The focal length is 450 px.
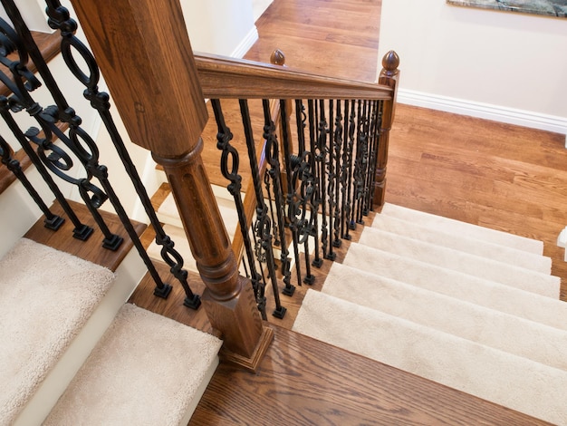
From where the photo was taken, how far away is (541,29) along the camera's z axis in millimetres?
3281

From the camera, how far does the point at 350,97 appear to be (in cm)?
160

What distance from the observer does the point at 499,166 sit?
11.6ft

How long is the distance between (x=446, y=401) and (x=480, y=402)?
94 mm

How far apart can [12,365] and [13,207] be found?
1.54 feet

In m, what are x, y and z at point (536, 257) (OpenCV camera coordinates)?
(1.52, 0.27, 2.68)

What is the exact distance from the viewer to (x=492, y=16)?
3346mm

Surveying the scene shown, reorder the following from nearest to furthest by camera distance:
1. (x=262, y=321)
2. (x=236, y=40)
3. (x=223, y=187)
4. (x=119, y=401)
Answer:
(x=119, y=401), (x=262, y=321), (x=223, y=187), (x=236, y=40)

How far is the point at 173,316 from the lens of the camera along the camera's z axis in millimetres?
1243

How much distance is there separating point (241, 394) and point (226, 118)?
298 cm

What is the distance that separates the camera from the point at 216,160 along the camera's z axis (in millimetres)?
3496

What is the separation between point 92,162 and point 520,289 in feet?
6.79

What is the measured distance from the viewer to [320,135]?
157cm

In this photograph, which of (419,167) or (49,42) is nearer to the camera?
(49,42)

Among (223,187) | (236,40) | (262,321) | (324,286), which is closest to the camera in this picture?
(262,321)

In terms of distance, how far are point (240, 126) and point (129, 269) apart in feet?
8.57

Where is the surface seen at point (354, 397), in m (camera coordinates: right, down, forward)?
(0.20, 0.52, 1.26)

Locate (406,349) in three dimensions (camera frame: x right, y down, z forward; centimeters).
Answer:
(43, 47, 155)

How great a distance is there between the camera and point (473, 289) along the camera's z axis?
7.00 feet

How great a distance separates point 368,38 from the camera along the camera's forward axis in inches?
184

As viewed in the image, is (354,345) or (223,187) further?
(223,187)

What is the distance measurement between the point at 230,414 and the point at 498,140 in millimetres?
3405

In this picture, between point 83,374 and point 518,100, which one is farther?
point 518,100
